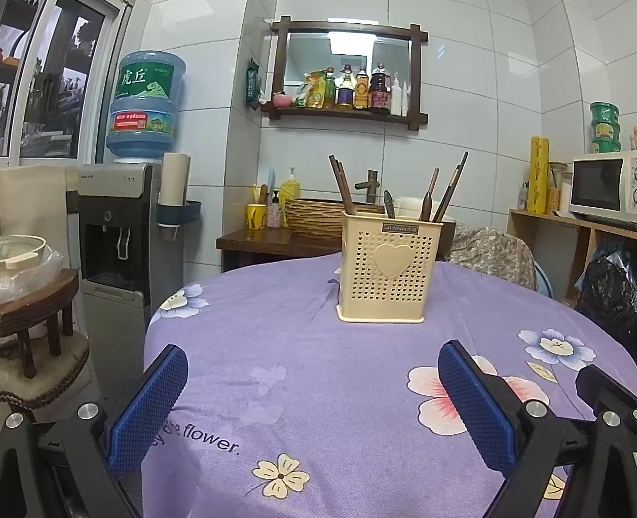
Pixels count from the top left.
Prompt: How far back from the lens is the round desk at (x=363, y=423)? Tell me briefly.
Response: Relative to the camera, the round desk at (x=363, y=423) sits at a depth of 23.9 cm.

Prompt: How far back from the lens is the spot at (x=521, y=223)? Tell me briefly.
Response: Relative to the camera, the spot at (x=521, y=223) sits at a depth of 135.1 cm.

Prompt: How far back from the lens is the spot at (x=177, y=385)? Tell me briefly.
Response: Relative to the camera, the spot at (x=177, y=385) sits at a depth of 9.3 cm.

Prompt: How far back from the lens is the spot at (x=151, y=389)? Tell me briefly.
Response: Relative to the camera, the spot at (x=151, y=389) sits at a depth of 7.6 cm.

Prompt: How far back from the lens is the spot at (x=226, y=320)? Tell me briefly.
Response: Relative to the camera, the spot at (x=226, y=320) sits at a depth of 41.4 cm.

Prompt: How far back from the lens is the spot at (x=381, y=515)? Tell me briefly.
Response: Relative to the camera, the spot at (x=381, y=515) sits at a depth of 14.5 cm.

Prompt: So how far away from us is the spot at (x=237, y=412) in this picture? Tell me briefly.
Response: The spot at (x=237, y=412) appears at a camera distance of 23.8 cm.

